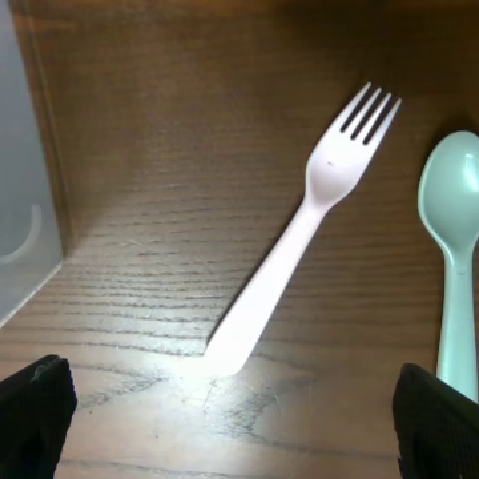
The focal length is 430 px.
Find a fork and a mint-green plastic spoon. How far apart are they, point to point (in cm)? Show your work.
Fork: pixel (351, 140), depth ≈ 20.1 cm
Mint-green plastic spoon: pixel (454, 188), depth ≈ 19.7 cm
Gap across the image ≈ 5.1 cm
Depth gap = 20.1 − 19.7 = 0.4 cm
Straight-line distance = √(gap across the image² + depth gap²) = √(5.1² + 0.4²) = 5.1 cm
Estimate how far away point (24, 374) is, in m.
0.08
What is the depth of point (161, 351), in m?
0.23
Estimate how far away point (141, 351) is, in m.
0.24
